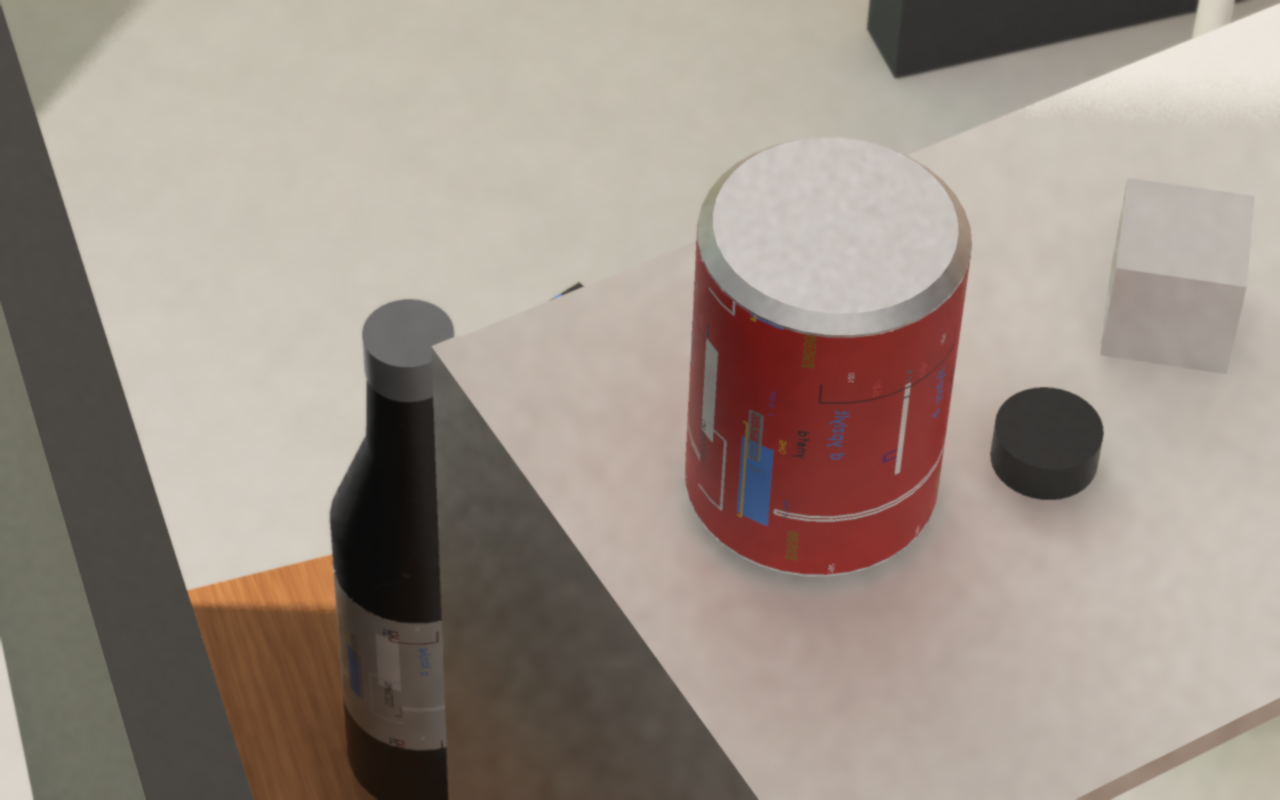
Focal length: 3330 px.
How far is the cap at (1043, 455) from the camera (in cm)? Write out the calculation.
Physical span ≈ 3.4 cm
Edge pixels: (1037, 498), (1055, 388)
Span in pixels = √((1055 - 1037)² + (498 - 388)²) = 111 px
Depth = focal length × physical span / span in pixels = 3330 × 3.4 / 111 = 102.0 cm
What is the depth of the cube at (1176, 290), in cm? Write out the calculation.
Physical span ≈ 5.4 cm
Edge pixels: (1166, 364), (1191, 187)
Span in pixels = √((1191 - 1166)² + (364 - 187)²) = 179 px
Depth = focal length × physical span / span in pixels = 3330 × 5.4 / 179 = 100.5 cm
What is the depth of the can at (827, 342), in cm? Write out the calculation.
Physical span ≈ 12.6 cm
Edge pixels: (814, 575), (840, 138)
Span in pixels = √((840 - 814)² + (575 - 138)²) = 438 px
Depth = focal length × physical span / span in pixels = 3330 × 12.6 / 438 = 95.8 cm
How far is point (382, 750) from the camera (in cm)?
121.1
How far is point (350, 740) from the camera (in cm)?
123.0
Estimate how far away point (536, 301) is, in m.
2.671
